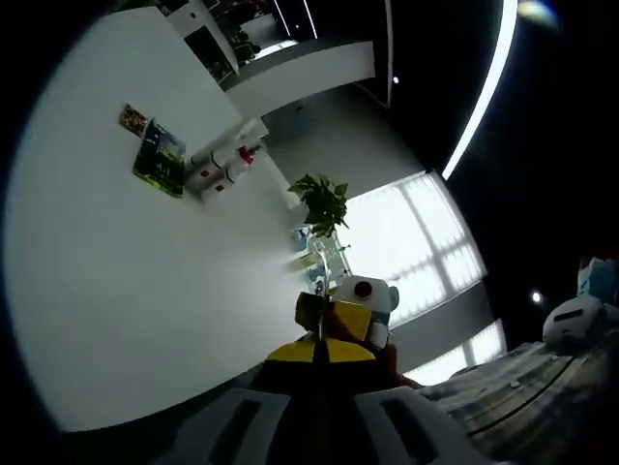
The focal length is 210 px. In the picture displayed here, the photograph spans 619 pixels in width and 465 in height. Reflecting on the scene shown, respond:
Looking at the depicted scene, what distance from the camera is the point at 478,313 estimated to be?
2.02 metres

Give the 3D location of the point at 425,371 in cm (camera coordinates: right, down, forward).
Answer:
(137.9, 163.5, 201.3)

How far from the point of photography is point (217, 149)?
308 mm

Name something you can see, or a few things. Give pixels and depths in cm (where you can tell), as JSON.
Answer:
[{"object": "bright window", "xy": [416, 242]}, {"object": "green poster", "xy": [160, 158], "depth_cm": 24.9}]

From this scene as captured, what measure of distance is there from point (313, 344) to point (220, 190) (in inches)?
14.06

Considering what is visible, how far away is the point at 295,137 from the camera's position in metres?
2.94

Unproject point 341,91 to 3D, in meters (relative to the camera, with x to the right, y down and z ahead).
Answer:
(0.438, -2.878, 3.033)

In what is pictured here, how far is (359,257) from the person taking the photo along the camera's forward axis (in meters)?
2.49

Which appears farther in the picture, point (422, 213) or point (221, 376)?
point (422, 213)

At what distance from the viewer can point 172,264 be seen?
23.4 cm

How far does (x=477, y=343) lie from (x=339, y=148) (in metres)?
3.44

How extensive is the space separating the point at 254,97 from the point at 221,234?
265.4 centimetres

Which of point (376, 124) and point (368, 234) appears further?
point (376, 124)

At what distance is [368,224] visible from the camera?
254.8 centimetres

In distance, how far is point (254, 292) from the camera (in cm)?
44.0

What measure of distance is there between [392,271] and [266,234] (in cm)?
205.1

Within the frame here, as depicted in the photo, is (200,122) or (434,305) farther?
(434,305)

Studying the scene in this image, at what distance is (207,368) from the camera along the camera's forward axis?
208 millimetres
